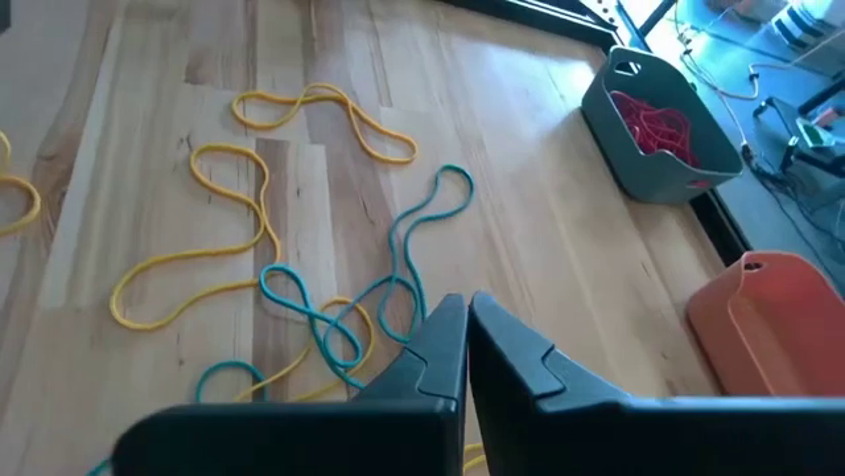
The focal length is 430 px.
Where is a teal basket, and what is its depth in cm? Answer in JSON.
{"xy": [655, 177], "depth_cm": 36.5}
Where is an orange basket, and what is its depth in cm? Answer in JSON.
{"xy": [767, 311], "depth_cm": 35.8}
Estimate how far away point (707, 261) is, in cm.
38.9
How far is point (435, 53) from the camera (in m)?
0.40
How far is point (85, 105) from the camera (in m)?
0.24
